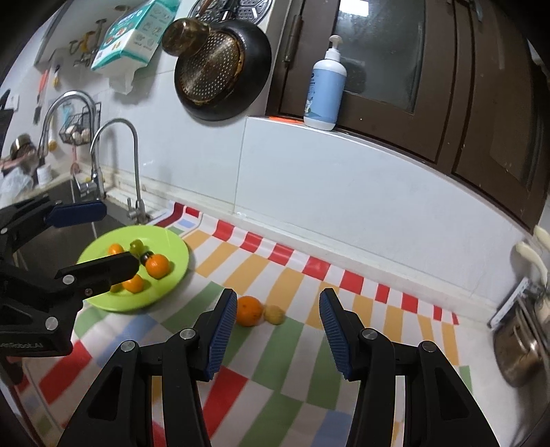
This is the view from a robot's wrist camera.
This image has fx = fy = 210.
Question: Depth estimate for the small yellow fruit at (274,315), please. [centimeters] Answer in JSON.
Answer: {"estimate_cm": 27.4}

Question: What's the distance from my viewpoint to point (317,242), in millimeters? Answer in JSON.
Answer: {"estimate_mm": 407}

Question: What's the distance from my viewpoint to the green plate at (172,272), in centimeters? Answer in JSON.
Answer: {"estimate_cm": 30.4}

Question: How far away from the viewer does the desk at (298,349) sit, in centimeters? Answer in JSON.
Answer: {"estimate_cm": 25.2}

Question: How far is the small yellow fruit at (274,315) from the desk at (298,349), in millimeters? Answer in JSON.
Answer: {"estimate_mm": 58}

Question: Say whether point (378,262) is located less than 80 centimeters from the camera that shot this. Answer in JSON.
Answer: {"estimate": true}

